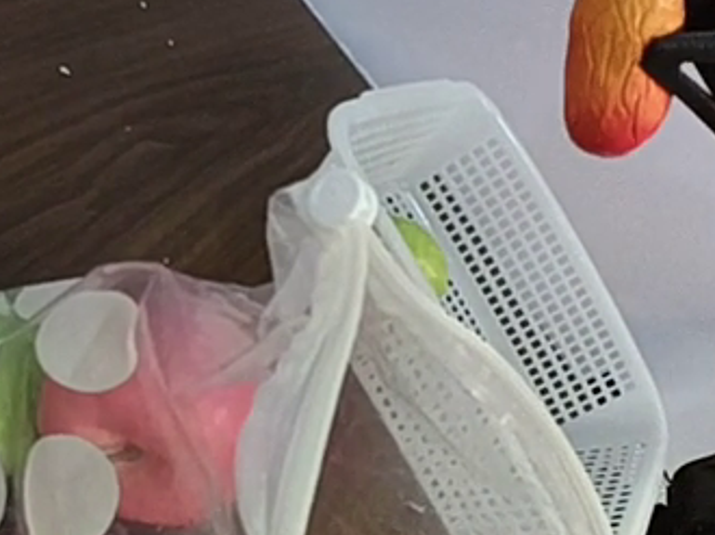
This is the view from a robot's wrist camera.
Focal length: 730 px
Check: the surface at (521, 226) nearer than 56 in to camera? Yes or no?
Yes
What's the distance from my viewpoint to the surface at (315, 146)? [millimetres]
Somewhere near 575 mm.
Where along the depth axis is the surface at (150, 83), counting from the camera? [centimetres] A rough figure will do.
Somewhere near 46 cm.
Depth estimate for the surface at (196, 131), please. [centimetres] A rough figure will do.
Approximately 48 cm.
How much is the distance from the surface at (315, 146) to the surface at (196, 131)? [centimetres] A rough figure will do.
Just about 12 cm.
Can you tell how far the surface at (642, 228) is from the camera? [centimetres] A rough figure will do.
Around 69 cm.
